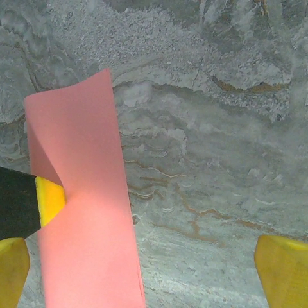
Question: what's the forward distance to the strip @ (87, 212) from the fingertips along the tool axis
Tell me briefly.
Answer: 9.5 centimeters forward.

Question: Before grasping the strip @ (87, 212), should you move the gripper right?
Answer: no

